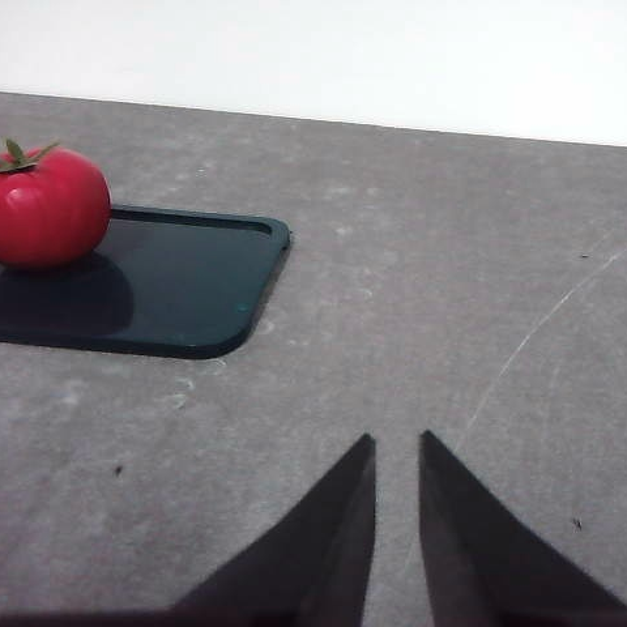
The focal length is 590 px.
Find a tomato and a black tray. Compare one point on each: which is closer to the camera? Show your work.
Tomato: at (37, 203), depth ~ 33.1 cm
Black tray: at (173, 284), depth ~ 36.9 cm
Comparison: 33.1 < 36.9
Closer to the camera: tomato
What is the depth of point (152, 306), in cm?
34.7
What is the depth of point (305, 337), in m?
0.340
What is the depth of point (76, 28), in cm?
65.1
